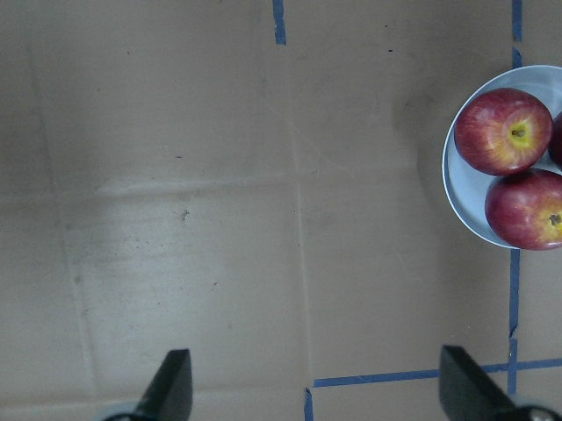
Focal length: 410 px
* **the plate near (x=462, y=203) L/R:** right
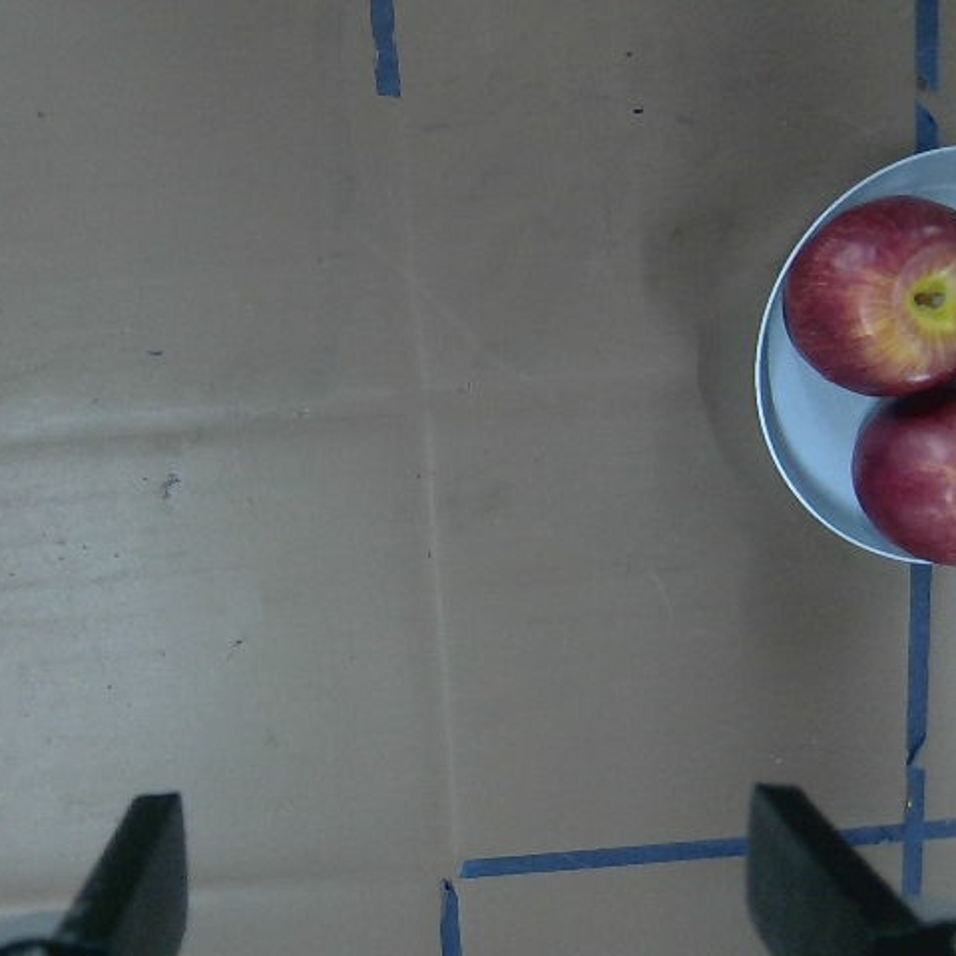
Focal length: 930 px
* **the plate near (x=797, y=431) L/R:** right
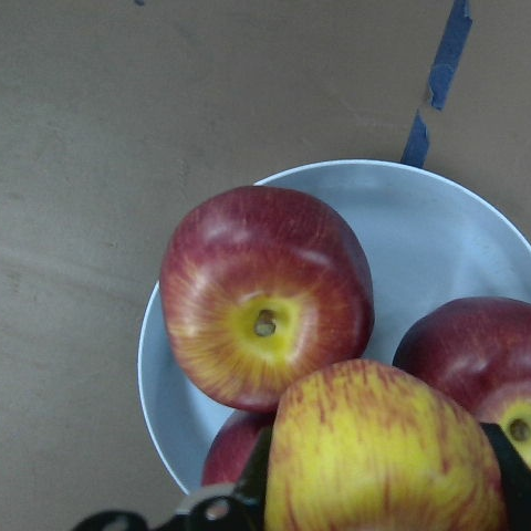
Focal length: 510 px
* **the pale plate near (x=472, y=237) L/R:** right
